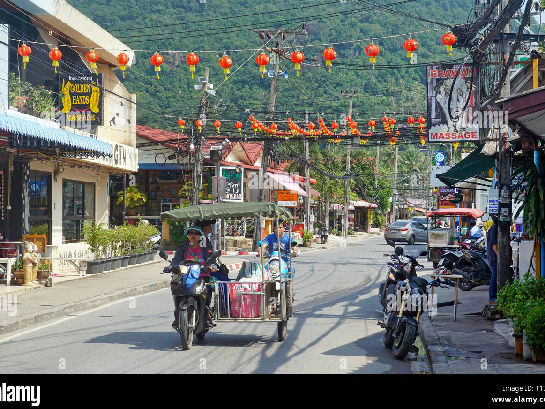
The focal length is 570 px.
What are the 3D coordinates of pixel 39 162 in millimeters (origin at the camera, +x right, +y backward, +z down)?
(-6831, -16823, -1241)

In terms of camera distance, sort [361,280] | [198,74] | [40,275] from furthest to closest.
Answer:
1. [198,74]
2. [361,280]
3. [40,275]

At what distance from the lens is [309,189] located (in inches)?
1551

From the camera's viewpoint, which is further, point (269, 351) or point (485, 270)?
point (485, 270)

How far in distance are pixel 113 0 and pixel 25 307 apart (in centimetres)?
4973

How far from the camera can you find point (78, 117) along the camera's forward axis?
57.9 feet

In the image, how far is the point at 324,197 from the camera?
46397 mm

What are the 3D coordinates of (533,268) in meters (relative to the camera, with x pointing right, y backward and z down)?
(3.95, -8.68, 0.96)

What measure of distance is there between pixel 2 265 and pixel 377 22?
50128 millimetres

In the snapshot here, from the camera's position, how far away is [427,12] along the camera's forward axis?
198ft

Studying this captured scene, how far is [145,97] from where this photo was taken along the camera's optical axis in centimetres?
3794

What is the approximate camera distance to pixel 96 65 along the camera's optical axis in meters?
20.5

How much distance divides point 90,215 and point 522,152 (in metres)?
16.0

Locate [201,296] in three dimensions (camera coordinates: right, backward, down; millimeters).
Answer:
(-1006, -8115, 1293)

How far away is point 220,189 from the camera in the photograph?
24050 millimetres

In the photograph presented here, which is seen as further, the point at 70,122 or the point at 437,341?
the point at 70,122

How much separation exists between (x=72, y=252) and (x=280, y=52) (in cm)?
1093

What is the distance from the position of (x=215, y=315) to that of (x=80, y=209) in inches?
517

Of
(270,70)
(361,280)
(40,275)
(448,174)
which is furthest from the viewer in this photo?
(270,70)

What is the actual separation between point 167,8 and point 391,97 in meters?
23.6

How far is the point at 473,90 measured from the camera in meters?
13.0

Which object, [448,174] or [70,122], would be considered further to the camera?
[70,122]

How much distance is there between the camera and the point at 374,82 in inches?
2370
